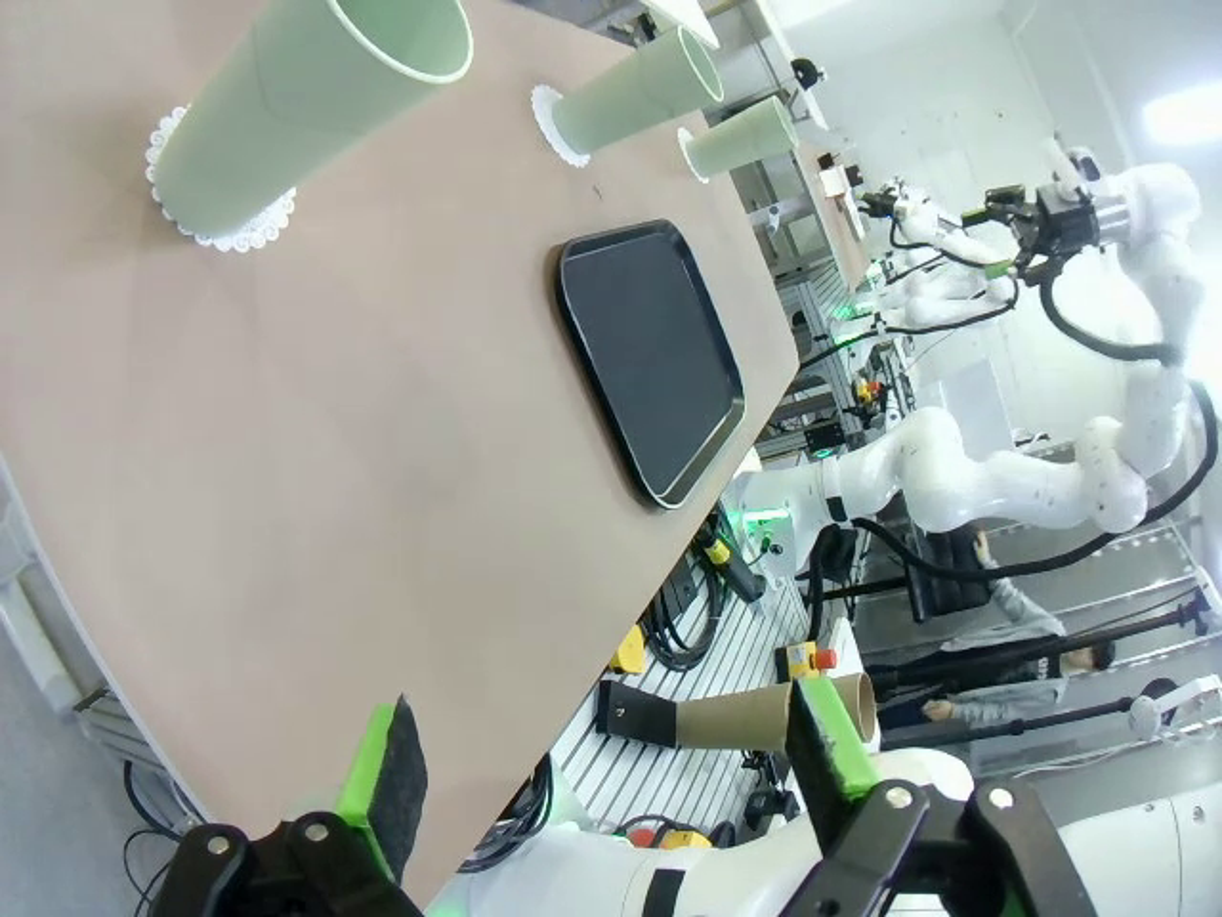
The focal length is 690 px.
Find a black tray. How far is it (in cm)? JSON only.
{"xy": [634, 304], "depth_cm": 69.2}
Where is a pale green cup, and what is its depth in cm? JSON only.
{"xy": [669, 81], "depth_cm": 59.3}
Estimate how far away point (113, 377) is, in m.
0.25
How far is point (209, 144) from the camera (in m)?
0.24
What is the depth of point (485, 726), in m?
0.39
